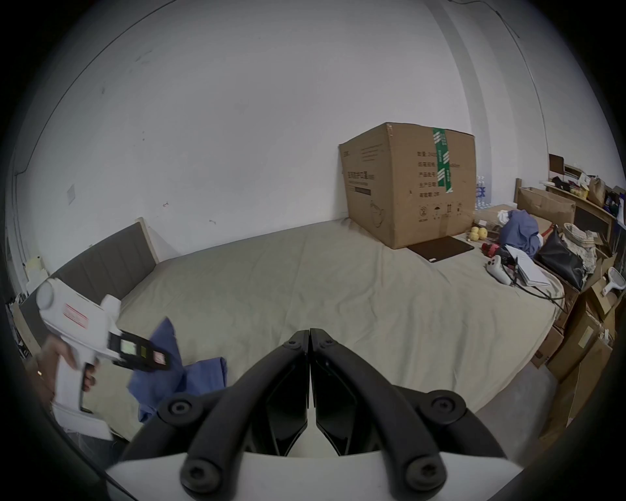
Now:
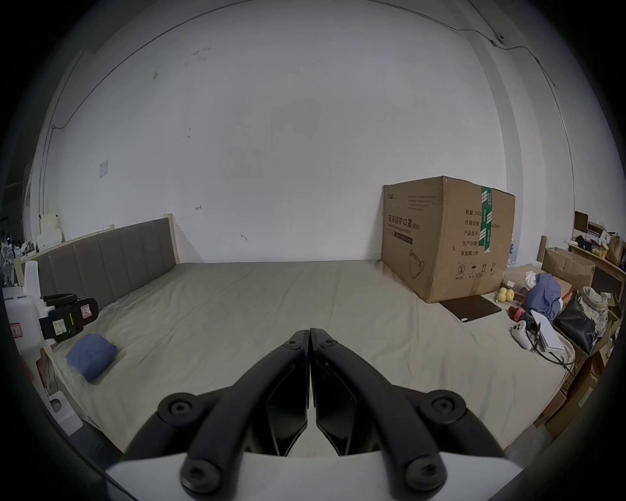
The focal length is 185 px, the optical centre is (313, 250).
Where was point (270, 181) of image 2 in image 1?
[227, 163]
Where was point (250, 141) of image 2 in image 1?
[201, 128]
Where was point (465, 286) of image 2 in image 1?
[432, 229]
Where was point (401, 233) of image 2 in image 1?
[360, 186]
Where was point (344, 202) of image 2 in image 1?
[301, 167]
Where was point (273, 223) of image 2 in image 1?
[236, 202]
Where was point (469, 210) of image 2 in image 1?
[422, 151]
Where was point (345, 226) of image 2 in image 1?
[307, 190]
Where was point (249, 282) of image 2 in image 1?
[222, 262]
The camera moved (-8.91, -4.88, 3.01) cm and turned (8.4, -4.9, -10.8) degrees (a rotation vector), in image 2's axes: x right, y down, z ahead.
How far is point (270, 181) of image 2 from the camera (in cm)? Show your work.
Same point in image 1: (227, 163)
Lens distortion: too large to triangulate
Estimated depth: about 109.9 cm
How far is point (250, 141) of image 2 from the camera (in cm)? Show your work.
Same point in image 1: (201, 128)
Lens distortion: too large to triangulate
Estimated depth: about 102.2 cm
